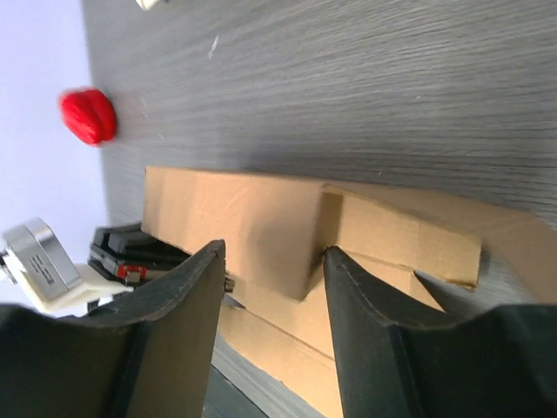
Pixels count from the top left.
Of pixel 351,83 and pixel 175,401, the camera is farther from pixel 351,83.
The image puts pixel 226,246 at a depth of 7.0 inches.
The segment joining pixel 417,83 and pixel 226,246 has a length of 5.4 inches.
The distance separating pixel 351,83 and pixel 39,27 is roughly 25.7 inches.
Relative to the camera, pixel 39,27 sits at a depth of 23.6 inches.
In the depth comparison of pixel 271,387 and pixel 479,36, the closer one is pixel 479,36.
